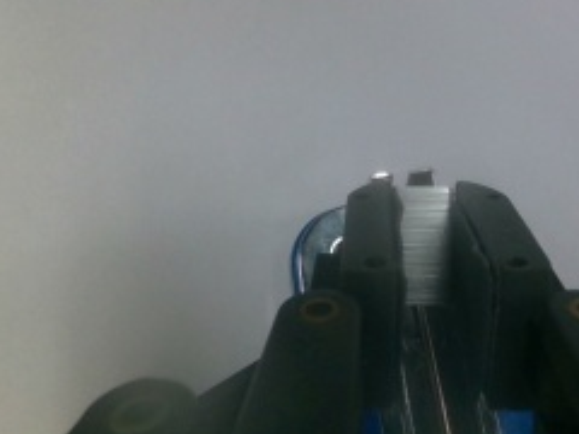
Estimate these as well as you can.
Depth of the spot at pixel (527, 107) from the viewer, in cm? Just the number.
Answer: 16.0
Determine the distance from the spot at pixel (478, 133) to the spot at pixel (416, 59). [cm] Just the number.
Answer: 3.5
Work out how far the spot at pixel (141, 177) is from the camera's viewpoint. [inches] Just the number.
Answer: 6.6
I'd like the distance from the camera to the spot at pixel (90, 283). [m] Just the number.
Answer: 0.158
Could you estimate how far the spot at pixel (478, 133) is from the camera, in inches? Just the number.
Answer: 6.2
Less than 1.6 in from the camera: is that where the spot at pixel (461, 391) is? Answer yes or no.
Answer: no
